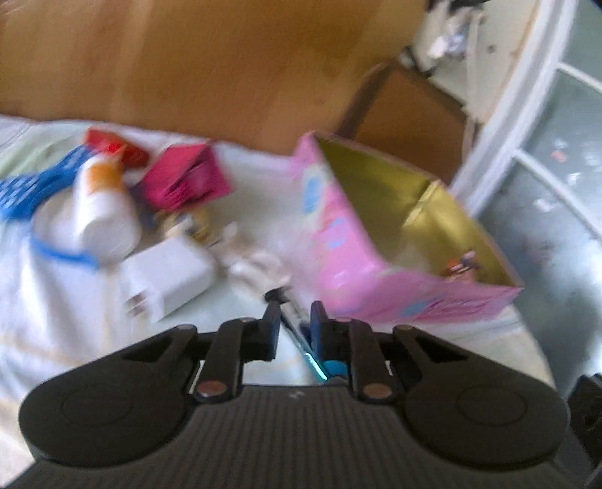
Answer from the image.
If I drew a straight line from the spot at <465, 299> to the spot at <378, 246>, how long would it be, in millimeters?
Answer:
~140 mm
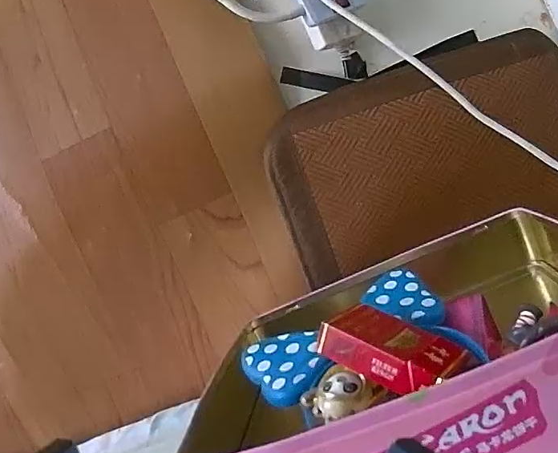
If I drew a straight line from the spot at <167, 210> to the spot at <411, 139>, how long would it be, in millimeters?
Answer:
~269 mm
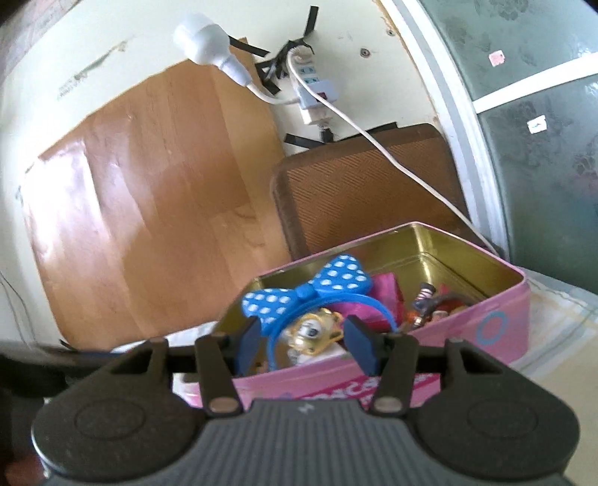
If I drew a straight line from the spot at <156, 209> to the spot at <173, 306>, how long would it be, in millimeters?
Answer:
~207 mm
